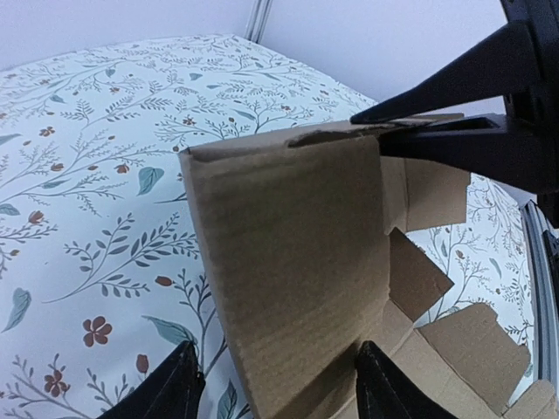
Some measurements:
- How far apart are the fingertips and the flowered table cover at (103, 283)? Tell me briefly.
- Around 10.9 centimetres to the flowered table cover at (103, 283).
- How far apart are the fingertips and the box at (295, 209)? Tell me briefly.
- Around 5.8 centimetres to the box at (295, 209).
